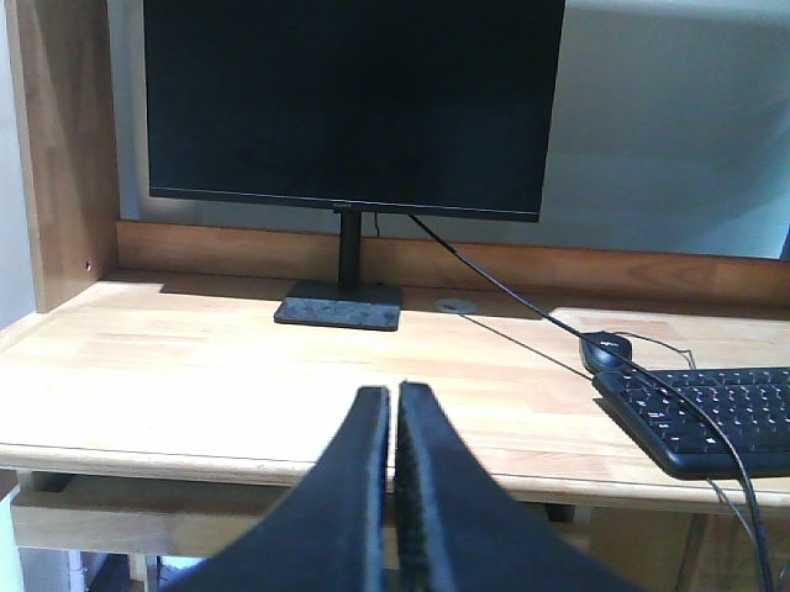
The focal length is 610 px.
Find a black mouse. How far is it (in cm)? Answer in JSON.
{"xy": [602, 355], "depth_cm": 74.1}
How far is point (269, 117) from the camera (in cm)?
80.9
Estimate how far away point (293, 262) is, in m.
1.004
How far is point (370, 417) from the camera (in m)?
0.100
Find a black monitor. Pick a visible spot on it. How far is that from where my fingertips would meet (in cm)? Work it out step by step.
Where the fingertips would meet: at (397, 428), depth ≈ 12.0 cm
Black monitor: at (352, 100), depth ≈ 80.6 cm
Forward = object depth - fingertip depth = 80.6 - 12.0 = 68.6 cm
Right of the fingertips ≈ -5.9 cm
Down from the fingertips ≈ -26.2 cm
Straight-line distance = √(forward² + right² + down²) = √(68.6² + (-5.9)² + (-26.2)²) = 73.7 cm
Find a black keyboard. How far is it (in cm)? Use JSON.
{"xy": [763, 417], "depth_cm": 60.1}
